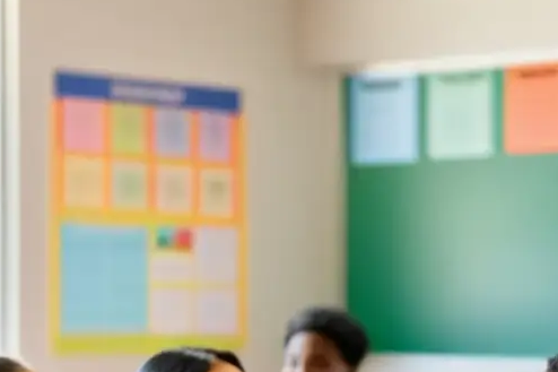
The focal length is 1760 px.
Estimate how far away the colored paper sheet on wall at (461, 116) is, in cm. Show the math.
Endpoints: (461, 73), (461, 159)
Real size: about 30.9 cm
Size in the image = 159 - 73 = 86 px
Depth = focal length * real size / size in the image = 1760 * 30.9 / 86 = 632.4 cm
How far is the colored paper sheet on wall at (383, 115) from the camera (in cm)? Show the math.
Endpoints: (383, 78), (383, 165)
Real size: about 32.6 cm
Size in the image = 165 - 78 = 87 px
Depth = focal length * real size / size in the image = 1760 * 32.6 / 87 = 659.5 cm
